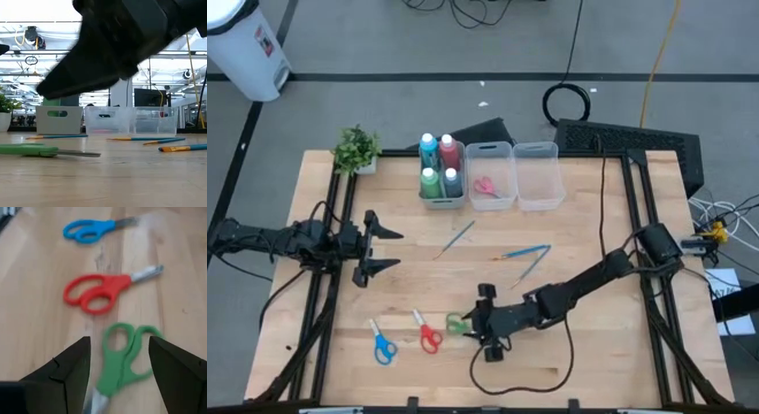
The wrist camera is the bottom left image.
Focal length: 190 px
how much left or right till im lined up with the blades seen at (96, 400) Left: 1.4 centimetres.
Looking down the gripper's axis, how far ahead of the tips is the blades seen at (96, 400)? About 0.6 centimetres.
